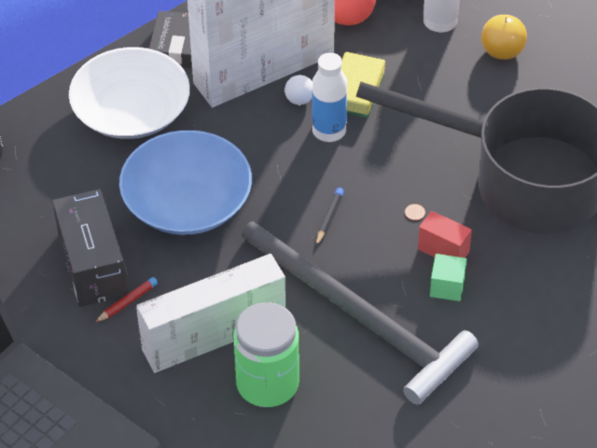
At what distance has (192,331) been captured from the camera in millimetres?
2181

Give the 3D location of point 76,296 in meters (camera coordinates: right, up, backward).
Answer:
(-0.278, -0.090, -2.281)

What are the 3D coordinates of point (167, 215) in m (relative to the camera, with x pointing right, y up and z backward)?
(-0.169, 0.011, -2.358)

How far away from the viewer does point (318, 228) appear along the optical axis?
234.9cm

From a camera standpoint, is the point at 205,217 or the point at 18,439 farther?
the point at 205,217

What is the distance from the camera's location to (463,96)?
2.492m

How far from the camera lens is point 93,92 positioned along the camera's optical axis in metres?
2.480

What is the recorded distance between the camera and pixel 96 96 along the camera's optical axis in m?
2.481

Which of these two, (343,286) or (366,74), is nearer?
(343,286)

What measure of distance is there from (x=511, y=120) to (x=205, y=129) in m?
0.409

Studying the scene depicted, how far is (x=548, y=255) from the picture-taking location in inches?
91.31

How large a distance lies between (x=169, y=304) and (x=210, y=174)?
0.942ft

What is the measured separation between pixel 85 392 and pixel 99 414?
37mm

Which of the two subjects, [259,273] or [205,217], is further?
[205,217]

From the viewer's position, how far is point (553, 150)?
242.4 cm

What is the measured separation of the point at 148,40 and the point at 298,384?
623 mm

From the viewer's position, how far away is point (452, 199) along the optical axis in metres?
2.378
